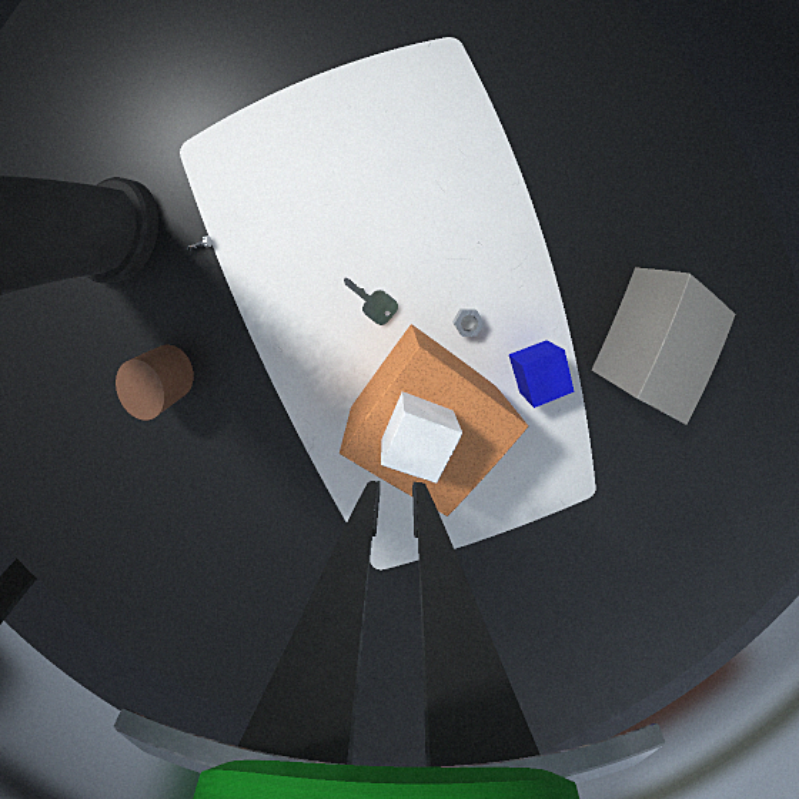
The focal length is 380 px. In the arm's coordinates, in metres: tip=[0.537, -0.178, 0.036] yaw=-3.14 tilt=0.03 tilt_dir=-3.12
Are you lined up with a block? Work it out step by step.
Block: at (420, 438)
Going straight down, the gripper lands at: (395, 438)
Error right in the picture ≈ 0.012 m
Error up in the picture ≈ 0.001 m
Picture right, in the arm's axes = (cos(yaw), sin(yaw)) = (cos(-3.14), sin(-3.14)) = (-1.000, -0.002)
Picture up, in the arm's axes = (-sin(yaw), cos(yaw)) = (0.002, -1.000)
Move = error right * picture right + error up * picture up = 0.012 * (-1.000, -0.002) + 0.001 * (0.002, -1.000) = (-0.012, -0.001) m
New position = tip + move = (0.537, -0.178) + (-0.012, -0.001) = (0.525, -0.179) m
Distance to move = sqrt((-0.012)^2 + (-0.001)^2) = 0.012 m
Lined up (within 0.02 m)? 0.012 < 0.02, so yes
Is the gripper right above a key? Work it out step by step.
Key: at (375, 303)
Going straight down, the gripper lands at: (395, 438)
Error right in the picture ≈ -0.015 m
Error up in the picture ≈ 0.055 m
Picture right, in the arm's axes = (cos(yaw), sin(yaw)) = (cos(-3.14), sin(-3.14)) = (-1.000, -0.002)
Picture up, in the arm's axes = (-sin(yaw), cos(yaw)) = (0.002, -1.000)
Move = error right * picture right + error up * picture up = -0.015 * (-1.000, -0.002) + 0.055 * (0.002, -1.000) = (0.015, -0.055) m
New position = tip + move = (0.537, -0.178) + (0.015, -0.055) = (0.552, -0.233) m
Distance to move = sqrt(0.015^2 + (-0.055)^2) = 0.057 m
Lined up (within 0.02 m)? 0.057 >= 0.02, so no
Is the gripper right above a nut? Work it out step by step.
Nut: at (474, 328)
Going straight down, the gripper lands at: (395, 438)
Error right in the picture ≈ 0.058 m
Error up in the picture ≈ 0.040 m
Picture right, in the arm's axes = (cos(yaw), sin(yaw)) = (cos(-3.14), sin(-3.14)) = (-1.000, -0.002)
Picture up, in the arm's axes = (-sin(yaw), cos(yaw)) = (0.002, -1.000)
Move = error right * picture right + error up * picture up = 0.058 * (-1.000, -0.002) + 0.040 * (0.002, -1.000) = (-0.058, -0.040) m
New position = tip + move = (0.537, -0.178) + (-0.058, -0.040) = (0.479, -0.218) m
Distance to move = sqrt((-0.058)^2 + (-0.040)^2) = 0.070 m
Lined up (within 0.02 m)? 0.070 >= 0.02, so no
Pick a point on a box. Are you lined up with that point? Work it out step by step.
Box: at (441, 390)
Going straight down, the gripper lands at: (395, 438)
Error right in the picture ≈ 0.026 m
Error up in the picture ≈ 0.016 m
Picture right, in the arm's axes = (cos(yaw), sin(yaw)) = (cos(-3.14), sin(-3.14)) = (-1.000, -0.002)
Picture up, in the arm's axes = (-sin(yaw), cos(yaw)) = (0.002, -1.000)
Move = error right * picture right + error up * picture up = 0.026 * (-1.000, -0.002) + 0.016 * (0.002, -1.000) = (-0.026, -0.016) m
New position = tip + move = (0.537, -0.178) + (-0.026, -0.016) = (0.511, -0.194) m
Distance to move = sqrt((-0.026)^2 + (-0.016)^2) = 0.031 m
Lined up (within 0.02 m)? 0.031 >= 0.02, so no
